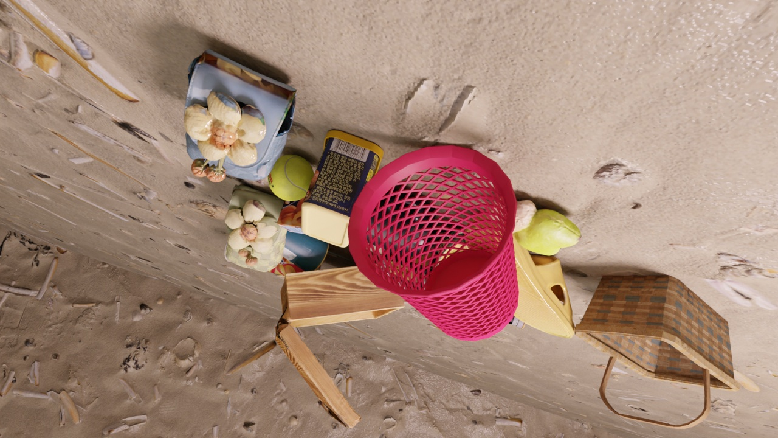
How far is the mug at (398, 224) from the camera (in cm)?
77.2
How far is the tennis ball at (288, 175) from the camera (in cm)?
78.7
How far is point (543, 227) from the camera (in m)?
0.68
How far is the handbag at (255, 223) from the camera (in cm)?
100.0
